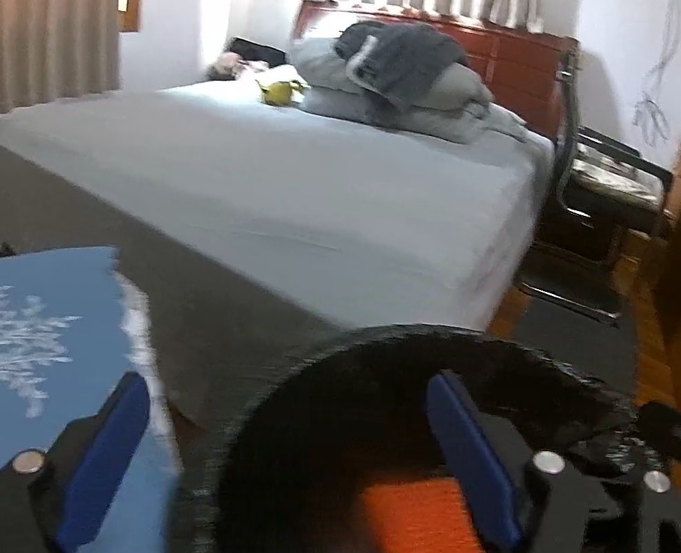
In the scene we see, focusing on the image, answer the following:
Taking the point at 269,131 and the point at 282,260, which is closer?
the point at 282,260

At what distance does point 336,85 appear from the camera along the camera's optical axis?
1486mm

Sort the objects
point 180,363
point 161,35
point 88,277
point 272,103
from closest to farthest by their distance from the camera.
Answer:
1. point 88,277
2. point 180,363
3. point 272,103
4. point 161,35

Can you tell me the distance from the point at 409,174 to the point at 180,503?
0.86 metres

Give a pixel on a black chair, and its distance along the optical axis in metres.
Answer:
[596, 205], 1.298 metres

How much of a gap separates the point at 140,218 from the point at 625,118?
2.35 metres

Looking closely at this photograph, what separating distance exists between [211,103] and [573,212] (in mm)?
1424

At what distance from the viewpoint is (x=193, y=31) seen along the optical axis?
236.0 cm

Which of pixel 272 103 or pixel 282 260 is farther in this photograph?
pixel 272 103

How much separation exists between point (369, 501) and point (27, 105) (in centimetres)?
223.4

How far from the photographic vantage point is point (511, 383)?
334 millimetres

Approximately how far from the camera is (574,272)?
170.4 cm

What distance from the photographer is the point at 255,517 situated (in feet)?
0.77

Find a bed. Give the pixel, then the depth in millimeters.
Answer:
(287, 205), 676 millimeters

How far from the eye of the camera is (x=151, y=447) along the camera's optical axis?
232 mm

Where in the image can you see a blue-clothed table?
(13,301)

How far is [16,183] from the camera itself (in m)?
0.95

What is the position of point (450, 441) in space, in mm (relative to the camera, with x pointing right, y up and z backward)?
(30, -43, -103)

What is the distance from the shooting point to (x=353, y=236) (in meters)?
0.60

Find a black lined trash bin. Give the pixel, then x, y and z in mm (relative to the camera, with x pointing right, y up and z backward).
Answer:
[260,424], at (-48, -92, -247)

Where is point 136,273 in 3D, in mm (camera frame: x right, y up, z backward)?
(-365, 6, -694)
